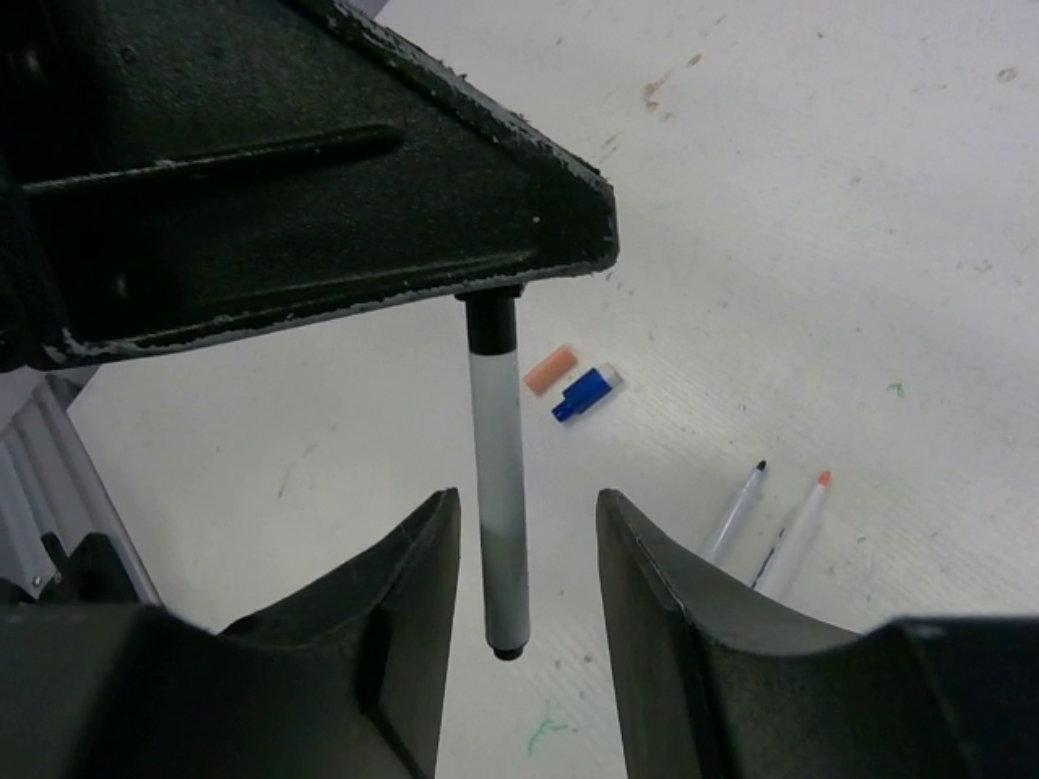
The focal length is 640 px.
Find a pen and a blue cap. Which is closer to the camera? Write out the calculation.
Pen: pixel (731, 528), depth ≈ 29.2 cm
Blue cap: pixel (596, 382), depth ≈ 33.2 cm
Depths: 29.2 < 33.2
Answer: pen
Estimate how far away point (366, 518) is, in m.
0.380
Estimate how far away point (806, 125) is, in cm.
34.3
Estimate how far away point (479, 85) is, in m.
0.463
